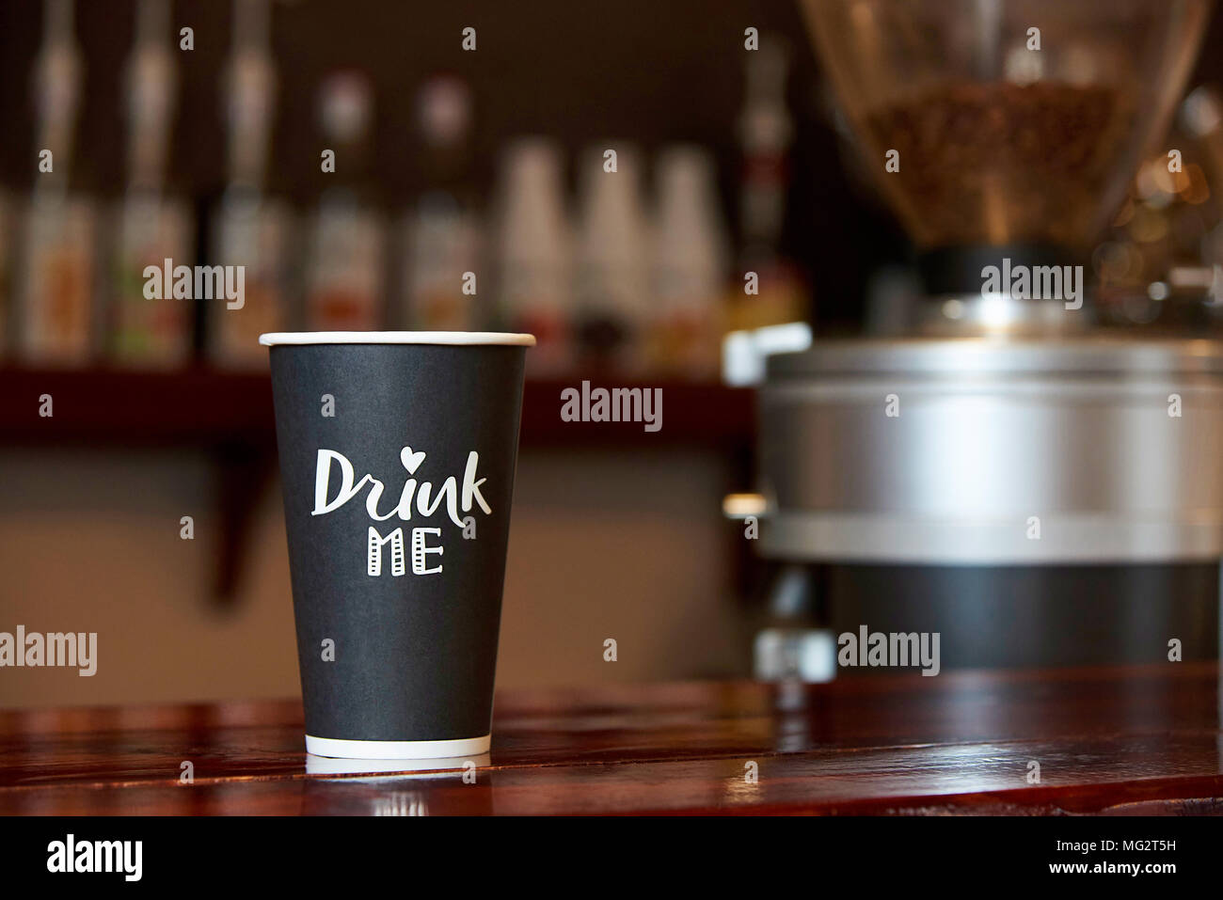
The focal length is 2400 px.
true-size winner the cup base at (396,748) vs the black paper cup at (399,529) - the black paper cup
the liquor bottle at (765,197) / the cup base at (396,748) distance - 179.0 centimeters
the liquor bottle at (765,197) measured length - 29.2 centimeters
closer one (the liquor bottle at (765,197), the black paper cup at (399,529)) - the black paper cup
